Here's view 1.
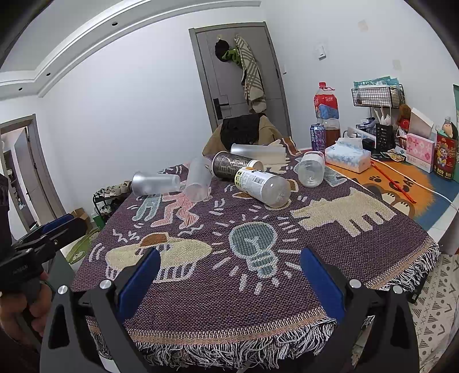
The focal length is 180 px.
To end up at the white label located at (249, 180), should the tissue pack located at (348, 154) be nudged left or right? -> left
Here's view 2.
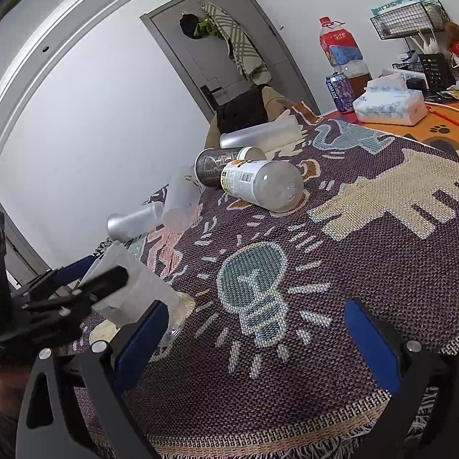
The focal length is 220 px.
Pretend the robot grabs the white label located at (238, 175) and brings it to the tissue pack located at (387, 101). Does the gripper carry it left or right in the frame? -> right
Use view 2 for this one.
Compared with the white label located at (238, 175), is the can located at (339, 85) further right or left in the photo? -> right
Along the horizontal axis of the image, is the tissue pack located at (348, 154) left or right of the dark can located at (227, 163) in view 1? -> right
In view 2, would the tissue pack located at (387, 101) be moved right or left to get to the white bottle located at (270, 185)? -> left
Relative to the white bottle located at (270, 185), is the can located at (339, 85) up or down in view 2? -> up
